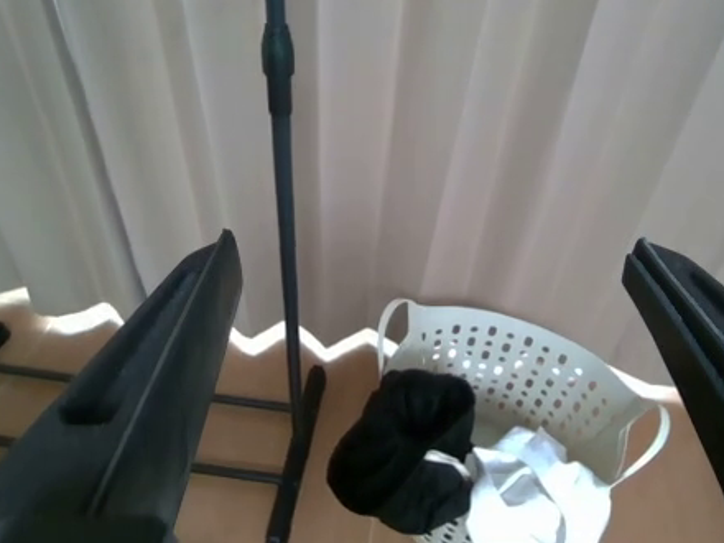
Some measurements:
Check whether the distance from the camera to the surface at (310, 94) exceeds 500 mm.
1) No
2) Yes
2)
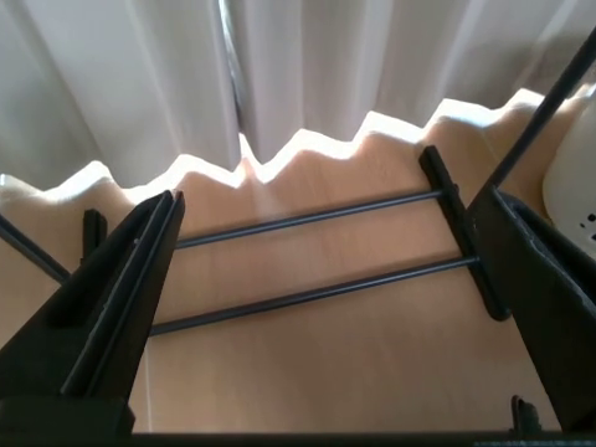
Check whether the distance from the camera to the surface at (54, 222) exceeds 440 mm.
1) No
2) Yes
2)
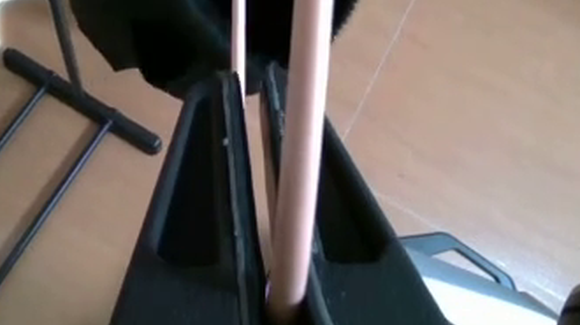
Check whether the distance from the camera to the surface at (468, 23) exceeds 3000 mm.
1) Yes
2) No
2)
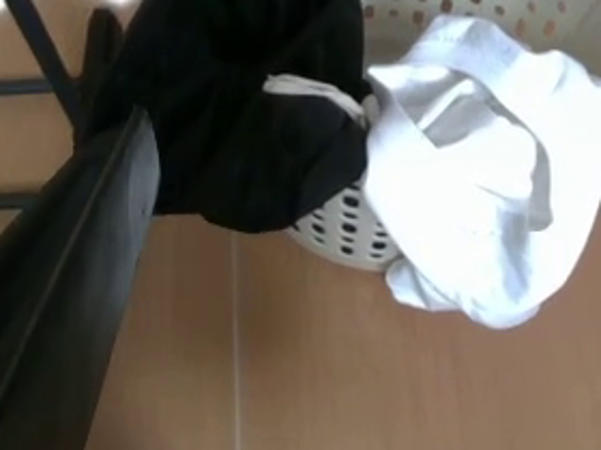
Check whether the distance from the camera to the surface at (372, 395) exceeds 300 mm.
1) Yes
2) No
1)
